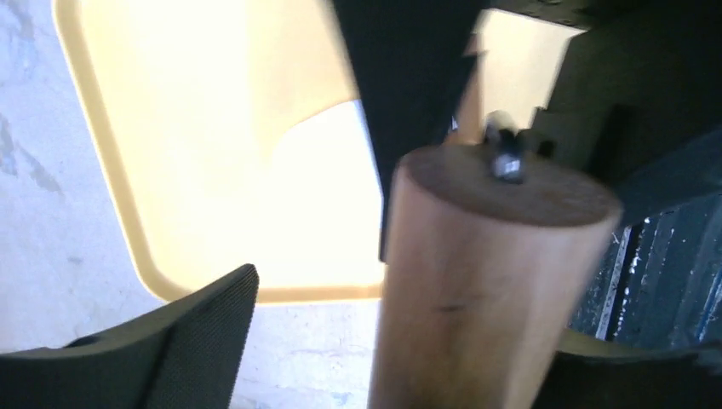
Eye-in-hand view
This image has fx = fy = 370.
Prompt: Is it false that the wooden roller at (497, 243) sits right of the photo's centre?
Response: No.

Prompt: Trimming one side off the image so that the yellow tray at (202, 78) stays in, which side goes, the left or right?
Response: Right.

